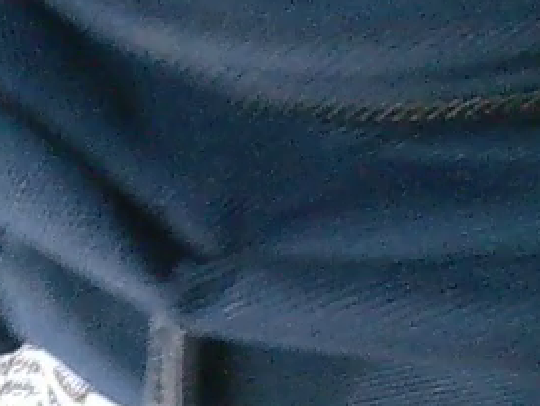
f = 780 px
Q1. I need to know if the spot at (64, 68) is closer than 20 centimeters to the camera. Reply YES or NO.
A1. YES

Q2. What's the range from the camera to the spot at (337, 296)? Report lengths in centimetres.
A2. I'd estimate 9.0 centimeters.

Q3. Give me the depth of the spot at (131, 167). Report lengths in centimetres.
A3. The depth is 9.3 centimeters.

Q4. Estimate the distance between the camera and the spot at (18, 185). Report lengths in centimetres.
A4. It's 9.3 centimeters away.

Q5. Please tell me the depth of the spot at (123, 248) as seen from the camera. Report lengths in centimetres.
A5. I'd say 9.2 centimeters.

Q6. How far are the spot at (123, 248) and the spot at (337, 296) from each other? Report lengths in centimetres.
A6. The distance is about 2.6 centimeters.

